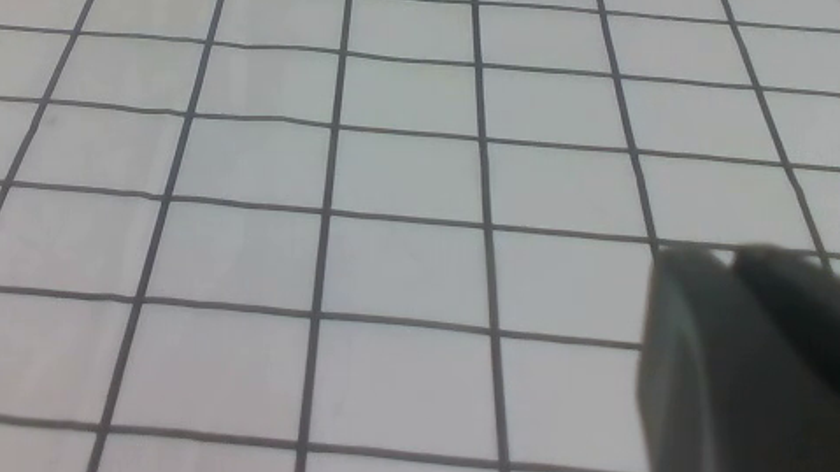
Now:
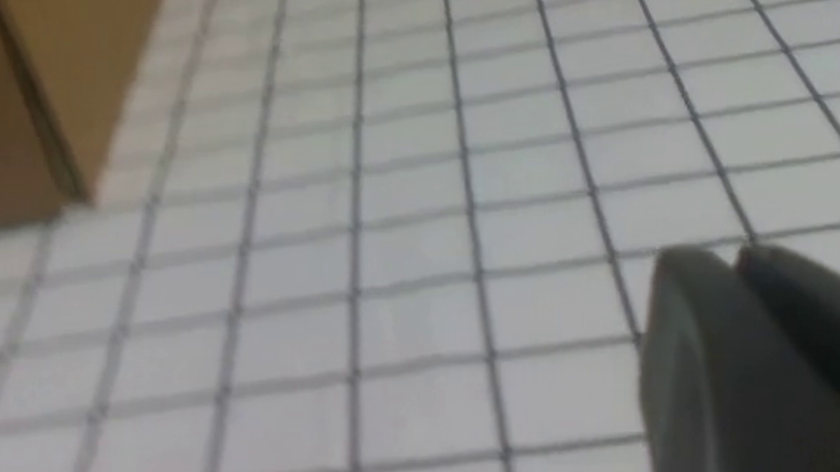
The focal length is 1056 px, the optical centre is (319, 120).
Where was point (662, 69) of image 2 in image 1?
out of view
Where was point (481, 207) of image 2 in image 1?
[356, 2]
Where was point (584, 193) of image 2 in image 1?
[461, 13]
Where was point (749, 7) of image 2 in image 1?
out of view
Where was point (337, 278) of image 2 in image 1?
[192, 34]
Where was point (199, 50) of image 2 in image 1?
out of view
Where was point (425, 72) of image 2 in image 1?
out of view
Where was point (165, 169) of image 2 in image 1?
out of view
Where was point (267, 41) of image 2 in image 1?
out of view
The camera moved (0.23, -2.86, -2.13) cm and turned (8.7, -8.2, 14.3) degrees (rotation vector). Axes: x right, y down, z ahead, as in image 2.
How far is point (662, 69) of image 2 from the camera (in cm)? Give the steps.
Same point in image 1: out of view, so can't triangulate
Depth ≈ 47.0 cm
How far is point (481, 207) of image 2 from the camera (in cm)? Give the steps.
Same point in image 1: (356, 2)
Lens distortion: small
Corrected for the turn = (356, 2) rotated by (-8.7, 8.2, -14.3) degrees = (496, 136)
Shift in y = 136 − 207 = -71 px
Pixels from centre = 136 − 120 = 16 px
Depth = (focal length × move down − pixels from centre × move ahead) / shift = (1056 × (-2.86) − 16 × (-2.13)) / (-71) = (-3020.16 − (-34.08)) / (-71) = -2986.08 / (-71) = 42.1 cm
